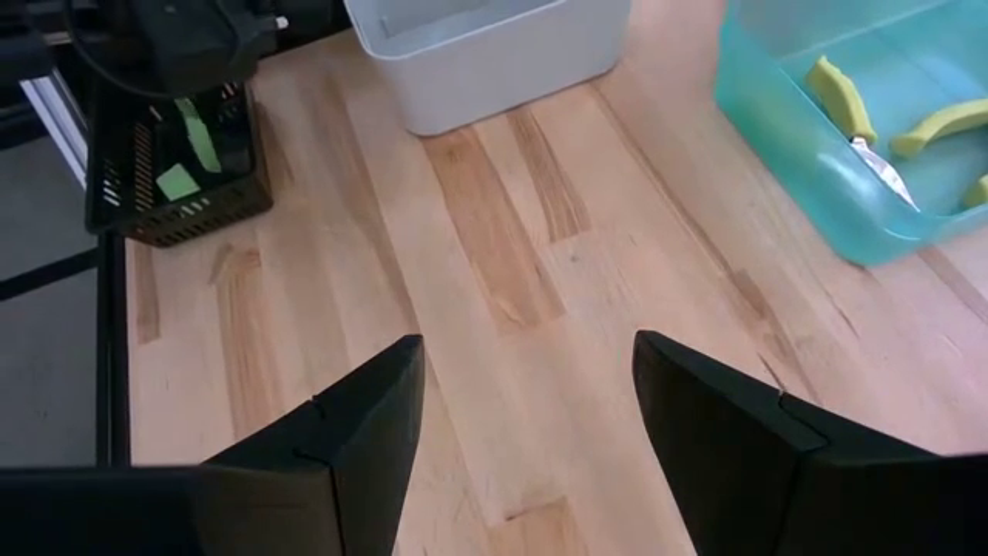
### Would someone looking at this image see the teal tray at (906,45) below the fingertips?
No.

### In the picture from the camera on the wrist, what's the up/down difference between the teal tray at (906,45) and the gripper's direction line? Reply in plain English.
Target offset 8.5 cm up.

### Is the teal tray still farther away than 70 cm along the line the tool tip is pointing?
No.

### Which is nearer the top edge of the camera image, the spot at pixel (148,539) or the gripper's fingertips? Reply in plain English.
The gripper's fingertips are nearer the top of the camera image than the spot at pixel (148,539).

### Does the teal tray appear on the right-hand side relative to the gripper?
Yes.

